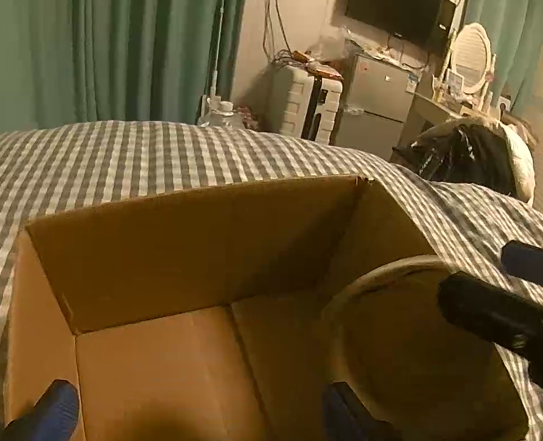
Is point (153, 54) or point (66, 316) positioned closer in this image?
point (66, 316)

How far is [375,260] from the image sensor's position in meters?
0.233

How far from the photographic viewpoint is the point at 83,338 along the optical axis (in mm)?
206

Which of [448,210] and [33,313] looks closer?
[33,313]

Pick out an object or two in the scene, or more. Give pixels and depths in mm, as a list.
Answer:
- tape (398,351): 202 mm
- open cardboard box (167,250): 196 mm

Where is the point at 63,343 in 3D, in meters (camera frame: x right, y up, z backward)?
(-0.124, -0.071, -0.171)

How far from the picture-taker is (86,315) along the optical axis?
0.200 metres

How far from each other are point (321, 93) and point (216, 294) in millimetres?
1577

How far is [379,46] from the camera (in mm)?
1923

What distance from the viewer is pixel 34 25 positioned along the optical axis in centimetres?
105.0

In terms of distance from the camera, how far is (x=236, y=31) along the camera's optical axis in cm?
180.7

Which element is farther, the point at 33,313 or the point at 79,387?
the point at 79,387

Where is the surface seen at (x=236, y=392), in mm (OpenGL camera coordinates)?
(-20, -111, -205)

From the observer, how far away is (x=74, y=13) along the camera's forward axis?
145.7cm

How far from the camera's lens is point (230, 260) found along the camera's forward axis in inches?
8.87

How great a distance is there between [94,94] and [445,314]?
217.6cm

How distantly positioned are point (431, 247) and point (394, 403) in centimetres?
10.1

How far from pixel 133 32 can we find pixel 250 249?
1993 mm
